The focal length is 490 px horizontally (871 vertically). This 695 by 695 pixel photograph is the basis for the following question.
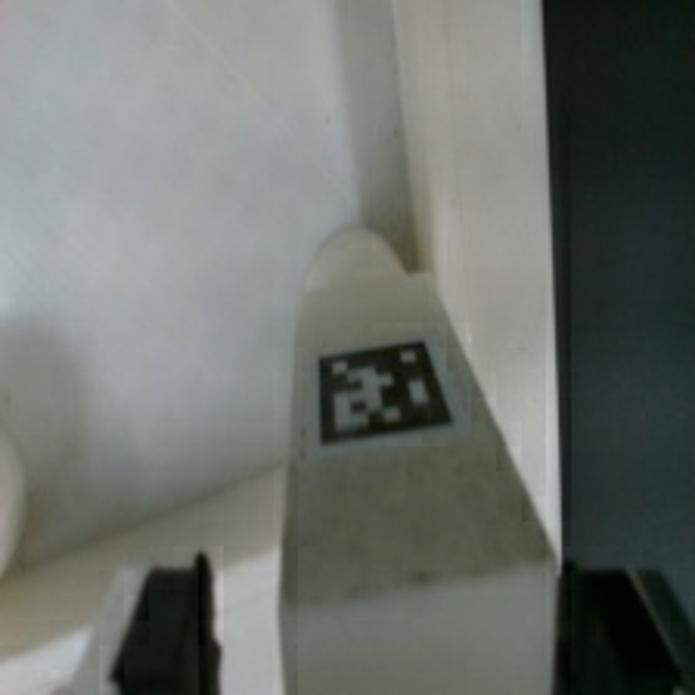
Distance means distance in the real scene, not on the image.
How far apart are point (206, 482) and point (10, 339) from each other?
0.057 meters

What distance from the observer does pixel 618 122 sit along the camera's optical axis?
13.9cm

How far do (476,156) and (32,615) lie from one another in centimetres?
13.5

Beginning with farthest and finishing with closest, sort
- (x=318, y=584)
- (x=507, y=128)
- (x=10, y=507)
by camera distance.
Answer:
(x=10, y=507) → (x=507, y=128) → (x=318, y=584)

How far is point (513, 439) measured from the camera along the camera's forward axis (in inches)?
4.84

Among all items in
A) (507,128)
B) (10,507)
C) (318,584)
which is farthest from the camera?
(10,507)

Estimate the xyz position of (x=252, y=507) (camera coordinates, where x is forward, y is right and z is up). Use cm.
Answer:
(13.9, -2.8, -2.6)

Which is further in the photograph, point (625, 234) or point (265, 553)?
point (625, 234)

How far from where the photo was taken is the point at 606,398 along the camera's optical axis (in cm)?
15.6

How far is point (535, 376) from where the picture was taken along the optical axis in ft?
0.393

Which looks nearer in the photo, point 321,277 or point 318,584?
point 318,584

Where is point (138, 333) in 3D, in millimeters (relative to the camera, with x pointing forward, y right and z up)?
(137, -60, 1)

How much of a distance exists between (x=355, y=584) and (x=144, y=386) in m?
0.102

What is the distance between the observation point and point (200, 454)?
14.5 centimetres

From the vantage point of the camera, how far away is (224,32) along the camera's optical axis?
0.124 metres

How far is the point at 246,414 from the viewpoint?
0.144 m

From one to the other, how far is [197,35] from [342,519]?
0.090 metres

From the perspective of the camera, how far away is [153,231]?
13.2 cm

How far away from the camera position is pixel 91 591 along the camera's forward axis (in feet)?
0.445

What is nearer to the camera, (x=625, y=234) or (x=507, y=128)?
(x=507, y=128)

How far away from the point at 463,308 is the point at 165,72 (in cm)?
8.1

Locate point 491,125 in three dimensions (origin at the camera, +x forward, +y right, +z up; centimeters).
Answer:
(10.8, 3.0, 2.7)

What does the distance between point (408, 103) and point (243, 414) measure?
0.068m
